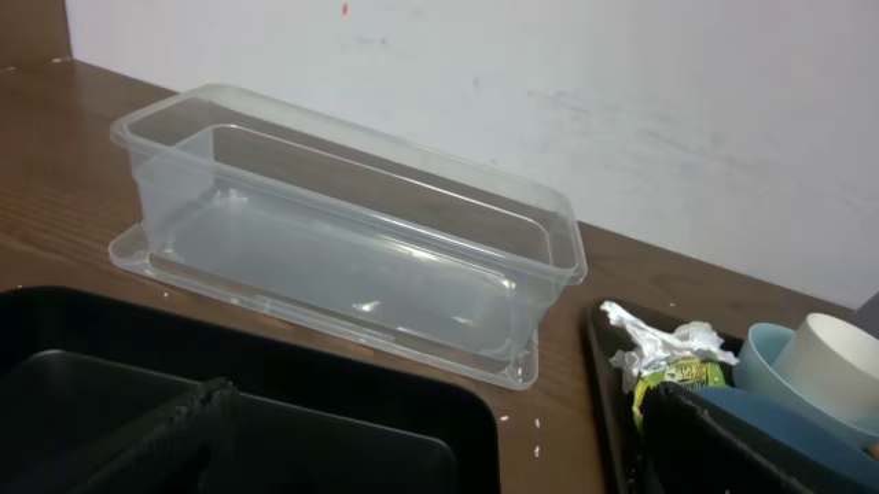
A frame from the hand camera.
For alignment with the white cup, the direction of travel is right.
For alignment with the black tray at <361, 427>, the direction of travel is left.
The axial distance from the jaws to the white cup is 0.191 m.
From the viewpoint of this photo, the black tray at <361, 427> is 0.265 m away.
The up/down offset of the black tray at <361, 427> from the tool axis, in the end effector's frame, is 0.140 m down.
